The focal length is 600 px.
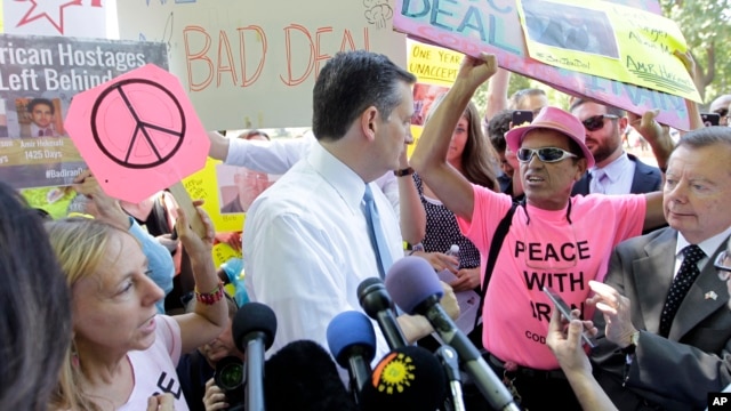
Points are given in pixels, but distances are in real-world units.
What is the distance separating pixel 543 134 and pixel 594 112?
1056 millimetres

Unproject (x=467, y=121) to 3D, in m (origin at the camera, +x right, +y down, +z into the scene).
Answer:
(0.64, -0.52, 3.76)

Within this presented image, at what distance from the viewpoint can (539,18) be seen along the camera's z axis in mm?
2576

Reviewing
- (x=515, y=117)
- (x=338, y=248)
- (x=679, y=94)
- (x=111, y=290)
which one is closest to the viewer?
(x=111, y=290)

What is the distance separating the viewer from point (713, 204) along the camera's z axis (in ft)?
6.95

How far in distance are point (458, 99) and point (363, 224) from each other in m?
0.83

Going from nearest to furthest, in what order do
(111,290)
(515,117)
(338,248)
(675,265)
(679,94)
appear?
(111,290)
(338,248)
(675,265)
(679,94)
(515,117)

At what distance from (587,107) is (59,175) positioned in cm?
293

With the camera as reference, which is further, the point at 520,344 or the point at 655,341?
the point at 520,344

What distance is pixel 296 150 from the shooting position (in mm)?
3266

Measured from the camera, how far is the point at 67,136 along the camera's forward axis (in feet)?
7.35

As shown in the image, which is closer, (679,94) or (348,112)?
(348,112)

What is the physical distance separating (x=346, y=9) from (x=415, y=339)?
166 centimetres

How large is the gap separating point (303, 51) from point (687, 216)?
68.1 inches

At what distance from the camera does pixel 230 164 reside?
3250 millimetres

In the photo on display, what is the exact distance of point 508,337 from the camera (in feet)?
8.56

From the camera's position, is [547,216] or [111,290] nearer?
[111,290]

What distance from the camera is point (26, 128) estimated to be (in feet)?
7.09

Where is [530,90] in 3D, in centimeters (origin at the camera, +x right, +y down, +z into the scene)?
(146, -102, 534)

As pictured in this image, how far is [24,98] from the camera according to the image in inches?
84.7

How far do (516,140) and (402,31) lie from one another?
93 cm

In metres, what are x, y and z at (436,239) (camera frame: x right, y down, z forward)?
(0.41, 0.19, 3.48)

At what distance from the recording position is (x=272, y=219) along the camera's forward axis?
175cm
